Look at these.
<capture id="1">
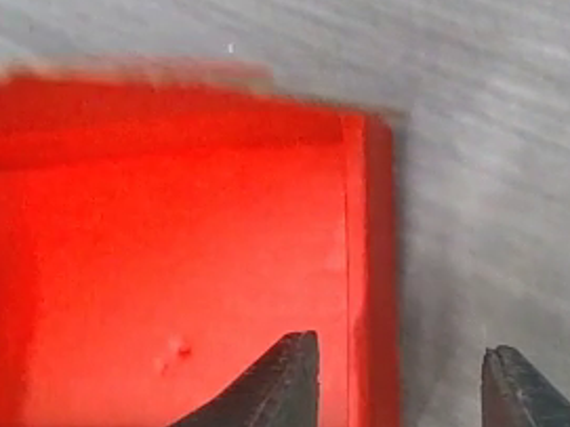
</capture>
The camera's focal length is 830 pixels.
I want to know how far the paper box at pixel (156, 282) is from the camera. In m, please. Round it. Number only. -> 0.23
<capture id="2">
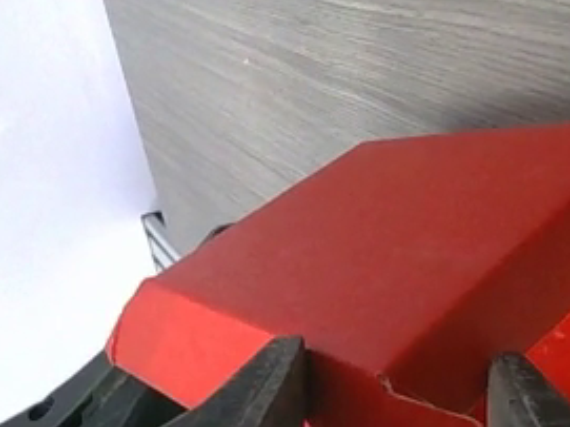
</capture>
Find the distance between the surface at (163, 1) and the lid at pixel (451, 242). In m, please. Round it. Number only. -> 0.38
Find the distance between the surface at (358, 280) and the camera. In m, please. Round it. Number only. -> 0.16
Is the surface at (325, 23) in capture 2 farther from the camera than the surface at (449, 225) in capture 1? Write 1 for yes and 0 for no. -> 1
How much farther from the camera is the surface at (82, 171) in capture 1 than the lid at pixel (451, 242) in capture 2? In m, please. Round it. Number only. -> 0.08
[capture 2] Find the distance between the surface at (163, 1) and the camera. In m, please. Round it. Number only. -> 0.50
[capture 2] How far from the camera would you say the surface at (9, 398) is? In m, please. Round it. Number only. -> 0.79
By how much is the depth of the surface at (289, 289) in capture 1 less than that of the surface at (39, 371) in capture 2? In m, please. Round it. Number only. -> 0.59
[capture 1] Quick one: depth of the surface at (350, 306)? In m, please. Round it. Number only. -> 0.18
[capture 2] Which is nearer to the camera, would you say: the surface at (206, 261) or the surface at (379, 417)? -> surface at (379, 417)
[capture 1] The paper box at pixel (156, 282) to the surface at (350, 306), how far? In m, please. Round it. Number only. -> 0.07
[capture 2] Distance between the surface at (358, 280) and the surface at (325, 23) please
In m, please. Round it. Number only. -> 0.18
